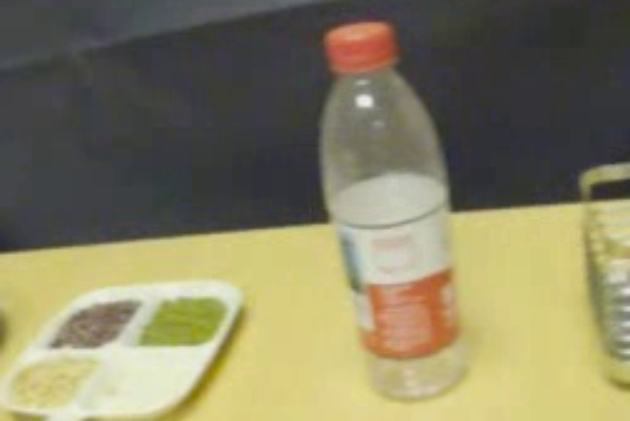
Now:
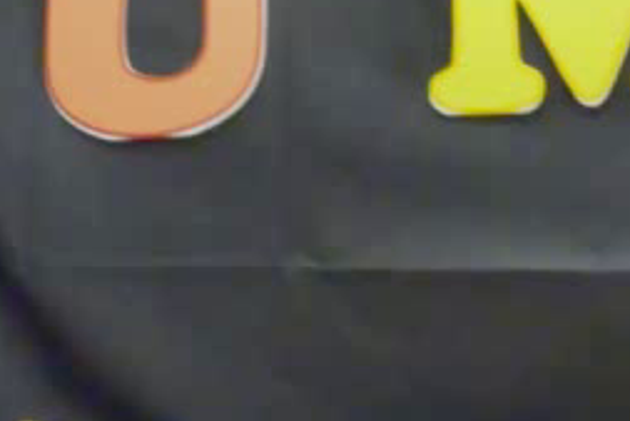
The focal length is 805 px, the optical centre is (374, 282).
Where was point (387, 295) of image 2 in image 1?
[167, 66]
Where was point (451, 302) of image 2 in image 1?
[231, 61]
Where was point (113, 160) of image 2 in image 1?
out of view
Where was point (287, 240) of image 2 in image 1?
[62, 33]
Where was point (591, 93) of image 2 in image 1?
out of view
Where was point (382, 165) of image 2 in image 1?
out of view
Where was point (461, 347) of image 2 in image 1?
[252, 105]
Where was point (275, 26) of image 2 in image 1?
out of view
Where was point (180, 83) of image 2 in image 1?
out of view
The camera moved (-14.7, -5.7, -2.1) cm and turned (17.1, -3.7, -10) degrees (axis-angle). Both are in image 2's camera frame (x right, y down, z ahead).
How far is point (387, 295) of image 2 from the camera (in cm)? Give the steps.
Match in image 1: (167, 66)
Lens distortion: too large to triangulate
Estimated depth: about 85.3 cm
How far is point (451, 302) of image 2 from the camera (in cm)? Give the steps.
Match in image 1: (231, 61)
Lens distortion: too large to triangulate
Estimated depth: about 83.8 cm
